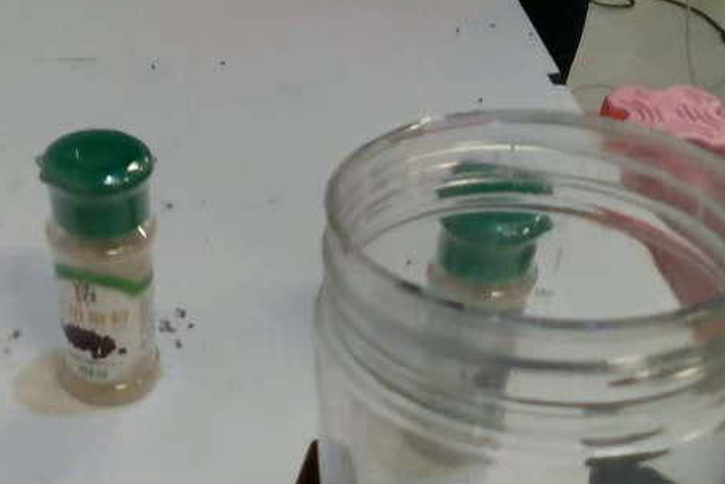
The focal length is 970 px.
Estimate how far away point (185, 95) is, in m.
0.572
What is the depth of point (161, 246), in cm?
45.8
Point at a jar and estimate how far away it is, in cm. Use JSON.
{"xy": [94, 171], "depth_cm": 31.7}
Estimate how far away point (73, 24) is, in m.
0.640
